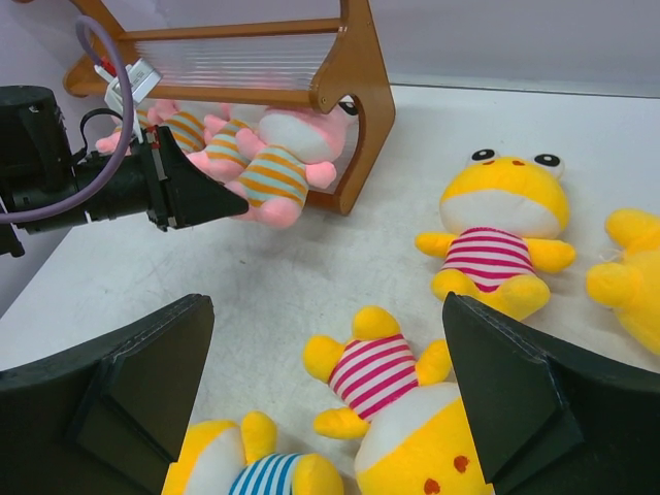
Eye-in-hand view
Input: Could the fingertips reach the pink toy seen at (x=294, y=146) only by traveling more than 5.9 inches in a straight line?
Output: yes
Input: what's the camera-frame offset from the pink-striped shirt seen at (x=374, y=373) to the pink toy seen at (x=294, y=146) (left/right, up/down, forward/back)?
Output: 3.0 inches left / 8.6 inches up / 4.1 inches forward
